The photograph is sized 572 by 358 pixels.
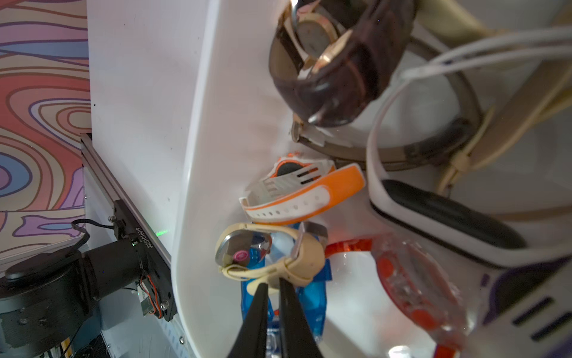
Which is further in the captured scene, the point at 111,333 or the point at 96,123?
the point at 111,333

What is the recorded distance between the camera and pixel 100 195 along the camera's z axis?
399 millimetres

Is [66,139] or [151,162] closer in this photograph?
[151,162]

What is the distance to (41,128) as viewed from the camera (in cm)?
37.5

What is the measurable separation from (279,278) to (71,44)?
0.51 meters

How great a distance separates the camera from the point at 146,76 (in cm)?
24.0

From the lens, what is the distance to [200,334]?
0.428 feet

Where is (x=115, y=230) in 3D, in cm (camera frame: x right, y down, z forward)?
(-26.7, 8.0, 32.9)

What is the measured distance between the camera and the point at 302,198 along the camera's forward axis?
0.10 metres

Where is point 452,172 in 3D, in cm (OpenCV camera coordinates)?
(6.9, -0.2, 7.9)

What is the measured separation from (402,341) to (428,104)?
0.12 meters

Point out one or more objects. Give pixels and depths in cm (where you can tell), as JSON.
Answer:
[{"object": "storage box", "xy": [198, 185], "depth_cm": 11.7}, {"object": "cream watch", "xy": [306, 257]}, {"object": "blue watch", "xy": [312, 297]}]

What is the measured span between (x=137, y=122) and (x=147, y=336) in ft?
1.16

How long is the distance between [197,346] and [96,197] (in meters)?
0.43

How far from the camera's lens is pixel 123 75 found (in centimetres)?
27.4

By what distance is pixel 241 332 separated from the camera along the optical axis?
2.44 inches

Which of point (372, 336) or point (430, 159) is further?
point (372, 336)

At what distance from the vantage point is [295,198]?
0.10 m
